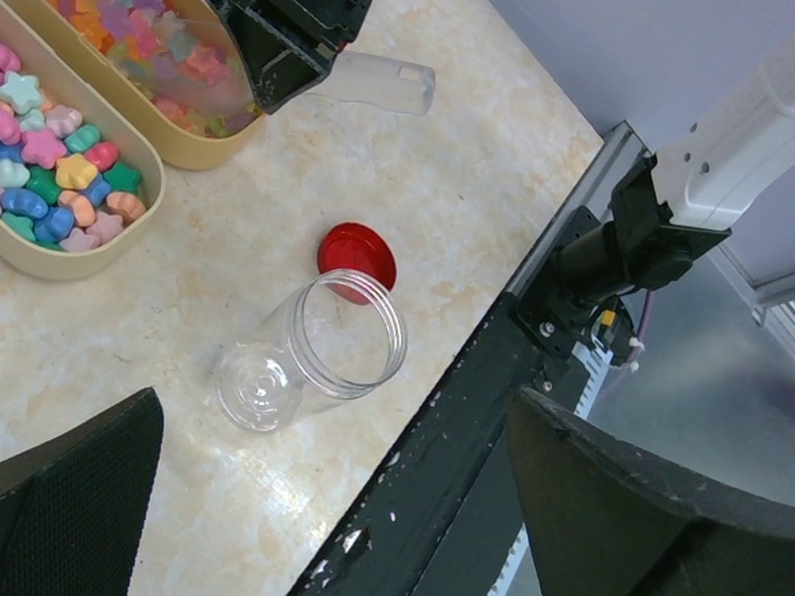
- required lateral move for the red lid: Right.
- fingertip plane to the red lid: 262 millimetres.
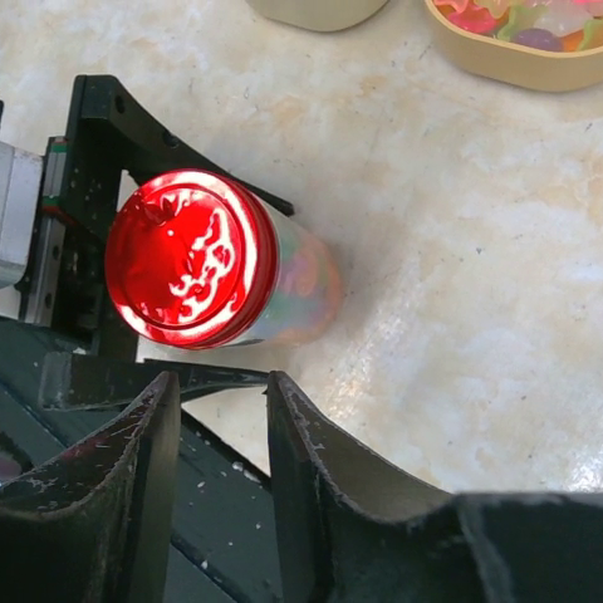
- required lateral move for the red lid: Left.
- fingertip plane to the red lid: 52 millimetres.
